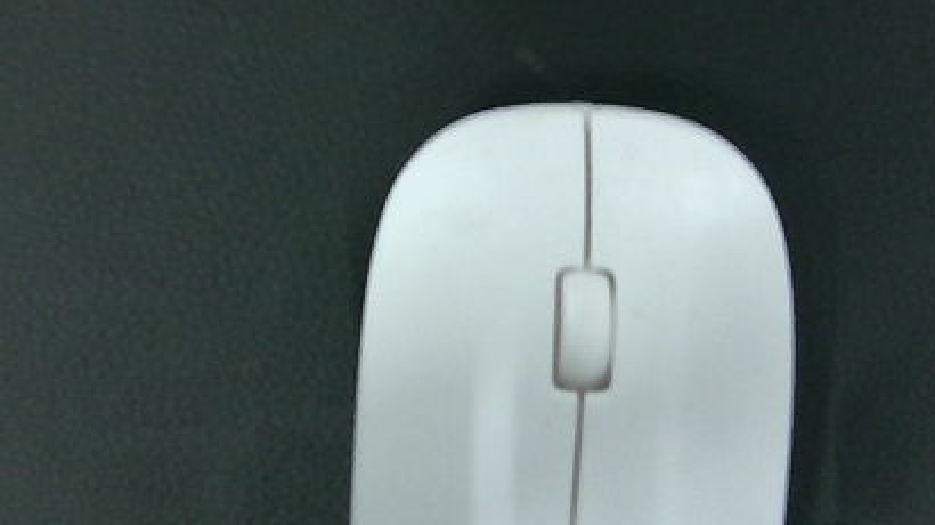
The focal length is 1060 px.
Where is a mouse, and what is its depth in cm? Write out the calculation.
Location: (573, 418)
Edges: (354, 423), (790, 423)
Span in pixels = 790 - 354 = 436 px
Actual span ≈ 5.7 cm
Distance = focal length × actual span / span in pixels = 1060 × 5.7 / 436 = 13.9 cm
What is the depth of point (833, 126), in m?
0.15
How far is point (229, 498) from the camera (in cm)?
16.1
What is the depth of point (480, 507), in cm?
13.8
